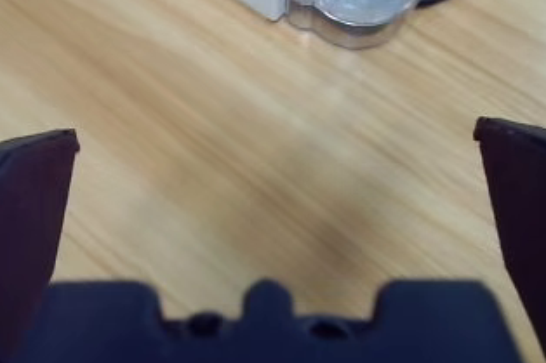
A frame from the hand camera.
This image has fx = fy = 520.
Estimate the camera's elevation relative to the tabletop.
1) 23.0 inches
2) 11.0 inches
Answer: 2)
